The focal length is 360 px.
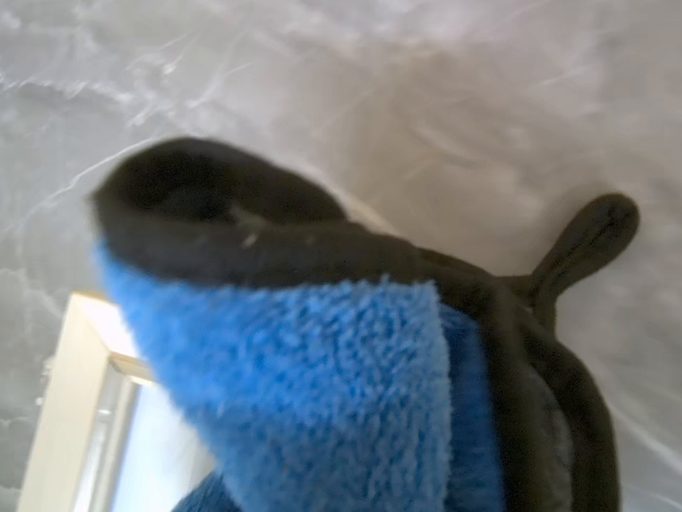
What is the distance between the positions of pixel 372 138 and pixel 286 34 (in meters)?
0.05

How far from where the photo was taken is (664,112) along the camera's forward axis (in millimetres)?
112

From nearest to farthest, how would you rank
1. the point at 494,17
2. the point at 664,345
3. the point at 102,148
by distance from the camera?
1. the point at 664,345
2. the point at 494,17
3. the point at 102,148

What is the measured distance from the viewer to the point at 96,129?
0.16 m

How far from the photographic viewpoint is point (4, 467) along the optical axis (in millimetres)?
150

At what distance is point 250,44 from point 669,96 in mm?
150

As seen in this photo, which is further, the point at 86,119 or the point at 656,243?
the point at 86,119

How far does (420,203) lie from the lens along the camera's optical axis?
126 millimetres

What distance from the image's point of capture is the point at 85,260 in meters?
0.15

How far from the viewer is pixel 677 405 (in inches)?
4.01

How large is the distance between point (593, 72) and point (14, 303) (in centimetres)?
23.9

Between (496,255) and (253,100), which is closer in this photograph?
(496,255)

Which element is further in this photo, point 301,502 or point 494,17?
point 494,17

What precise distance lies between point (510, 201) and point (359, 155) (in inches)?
2.15

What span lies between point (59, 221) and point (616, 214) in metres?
0.21

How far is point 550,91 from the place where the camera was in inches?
4.76

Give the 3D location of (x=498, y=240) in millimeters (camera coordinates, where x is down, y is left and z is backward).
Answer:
(-5, -53, -119)

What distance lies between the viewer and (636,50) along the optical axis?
11.7 cm

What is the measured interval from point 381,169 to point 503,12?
0.07 meters

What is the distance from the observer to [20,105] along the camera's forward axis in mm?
171

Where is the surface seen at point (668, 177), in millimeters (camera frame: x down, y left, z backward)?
(-23, -104, -110)

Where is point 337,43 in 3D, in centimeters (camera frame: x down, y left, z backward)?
(-7.6, 0.1, -14.0)

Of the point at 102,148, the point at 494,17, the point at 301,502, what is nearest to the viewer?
the point at 301,502
